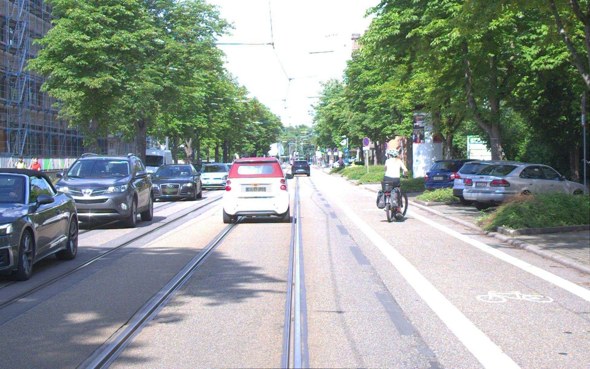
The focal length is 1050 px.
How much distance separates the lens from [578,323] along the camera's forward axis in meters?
10.0

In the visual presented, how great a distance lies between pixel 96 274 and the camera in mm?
13953

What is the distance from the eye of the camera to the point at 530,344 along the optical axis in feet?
28.9

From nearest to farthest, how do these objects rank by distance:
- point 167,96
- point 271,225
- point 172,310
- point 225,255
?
point 172,310, point 225,255, point 271,225, point 167,96

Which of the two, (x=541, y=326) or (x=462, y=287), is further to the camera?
(x=462, y=287)

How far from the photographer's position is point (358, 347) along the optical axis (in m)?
8.51

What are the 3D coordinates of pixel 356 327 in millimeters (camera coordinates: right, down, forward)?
(584, 1344, 9740)

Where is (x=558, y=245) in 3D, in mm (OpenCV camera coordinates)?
(4645, 1118, 18423)

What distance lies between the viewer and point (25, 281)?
522 inches

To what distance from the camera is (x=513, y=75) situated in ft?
124

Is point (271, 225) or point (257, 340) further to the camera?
point (271, 225)

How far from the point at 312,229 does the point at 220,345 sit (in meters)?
13.7

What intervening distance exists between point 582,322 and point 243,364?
379 centimetres

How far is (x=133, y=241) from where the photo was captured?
19336mm

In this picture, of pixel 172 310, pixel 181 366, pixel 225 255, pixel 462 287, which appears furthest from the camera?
pixel 225 255

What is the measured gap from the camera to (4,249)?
1267 cm

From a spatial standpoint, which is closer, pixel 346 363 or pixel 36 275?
pixel 346 363

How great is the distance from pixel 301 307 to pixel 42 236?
14.2 ft

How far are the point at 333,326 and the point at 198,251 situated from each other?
25.2 feet

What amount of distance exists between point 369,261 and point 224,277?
110 inches

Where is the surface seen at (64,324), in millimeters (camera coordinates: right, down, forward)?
(-2110, 1318, 9717)

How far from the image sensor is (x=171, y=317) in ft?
33.6

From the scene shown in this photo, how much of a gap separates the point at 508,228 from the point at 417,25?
19.8m
